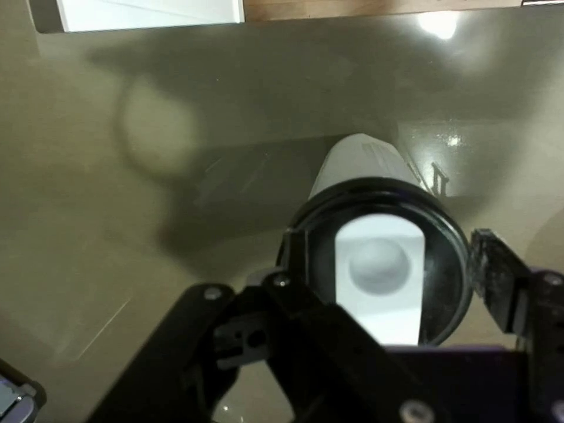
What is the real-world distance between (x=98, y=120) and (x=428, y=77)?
29.0cm

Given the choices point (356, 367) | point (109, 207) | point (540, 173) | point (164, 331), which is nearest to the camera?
point (356, 367)

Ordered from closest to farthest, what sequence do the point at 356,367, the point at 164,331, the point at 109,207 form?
the point at 356,367 < the point at 164,331 < the point at 109,207

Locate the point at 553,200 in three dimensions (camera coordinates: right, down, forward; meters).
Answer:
(0.239, -0.010, 0.364)

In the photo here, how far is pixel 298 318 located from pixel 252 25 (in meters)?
0.31

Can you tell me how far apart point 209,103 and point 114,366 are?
0.32m

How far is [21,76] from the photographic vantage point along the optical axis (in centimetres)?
39.7

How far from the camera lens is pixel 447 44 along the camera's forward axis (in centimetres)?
33.4

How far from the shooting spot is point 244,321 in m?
0.12

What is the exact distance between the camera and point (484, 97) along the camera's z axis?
343 mm

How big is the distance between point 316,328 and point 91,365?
0.50 meters

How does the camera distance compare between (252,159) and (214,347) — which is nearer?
(214,347)

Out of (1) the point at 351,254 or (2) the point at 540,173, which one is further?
(2) the point at 540,173

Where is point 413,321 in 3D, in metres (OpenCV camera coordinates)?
(0.057, 0.047, 0.181)

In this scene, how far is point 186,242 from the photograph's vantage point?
17.05 inches

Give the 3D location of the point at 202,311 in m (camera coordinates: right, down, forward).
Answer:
(-0.020, 0.025, 0.109)

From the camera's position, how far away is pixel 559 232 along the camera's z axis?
374mm

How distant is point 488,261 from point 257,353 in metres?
0.09

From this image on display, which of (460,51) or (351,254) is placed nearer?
(351,254)

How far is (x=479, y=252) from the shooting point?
15.7 centimetres

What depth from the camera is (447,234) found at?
0.19 meters

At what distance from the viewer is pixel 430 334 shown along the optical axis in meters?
0.19

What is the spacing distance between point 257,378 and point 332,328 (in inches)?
16.63
